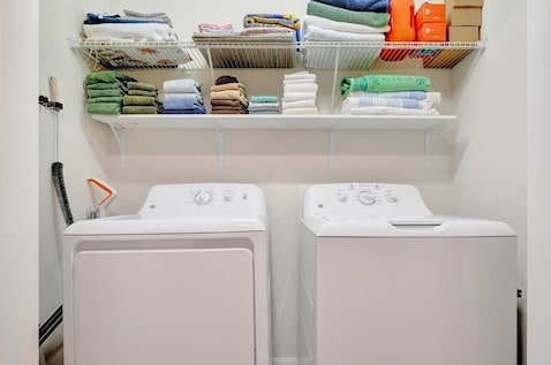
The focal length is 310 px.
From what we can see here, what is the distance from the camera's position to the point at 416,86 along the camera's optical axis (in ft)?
5.54

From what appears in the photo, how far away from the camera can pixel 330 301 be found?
42.5 inches

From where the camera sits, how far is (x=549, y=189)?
24.8 inches

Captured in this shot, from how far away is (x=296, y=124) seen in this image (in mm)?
1878

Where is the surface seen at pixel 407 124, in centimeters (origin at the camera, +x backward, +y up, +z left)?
(-184, 34, -79)

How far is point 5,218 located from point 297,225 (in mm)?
1508

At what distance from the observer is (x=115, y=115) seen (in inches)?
67.8

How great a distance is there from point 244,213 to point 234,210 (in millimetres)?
64

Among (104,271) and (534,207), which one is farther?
(104,271)

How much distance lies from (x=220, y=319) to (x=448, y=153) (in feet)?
5.64

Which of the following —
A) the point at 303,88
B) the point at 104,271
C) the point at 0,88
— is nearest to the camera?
the point at 0,88

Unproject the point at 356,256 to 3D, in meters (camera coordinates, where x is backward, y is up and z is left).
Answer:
(-1.09, -0.26, -0.29)

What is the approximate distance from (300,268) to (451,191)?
3.60 feet

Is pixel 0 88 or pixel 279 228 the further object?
pixel 279 228

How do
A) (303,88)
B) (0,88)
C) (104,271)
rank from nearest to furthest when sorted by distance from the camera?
(0,88)
(104,271)
(303,88)

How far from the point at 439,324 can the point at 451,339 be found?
7 cm

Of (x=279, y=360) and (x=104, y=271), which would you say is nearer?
(x=104, y=271)

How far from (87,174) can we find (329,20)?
1563 millimetres

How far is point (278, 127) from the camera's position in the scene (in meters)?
1.95

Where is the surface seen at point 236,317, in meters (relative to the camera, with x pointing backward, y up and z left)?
(-1.16, -0.51, 0.14)

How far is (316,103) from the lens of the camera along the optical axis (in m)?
1.98

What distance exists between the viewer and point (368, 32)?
166cm

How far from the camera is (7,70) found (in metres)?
0.69
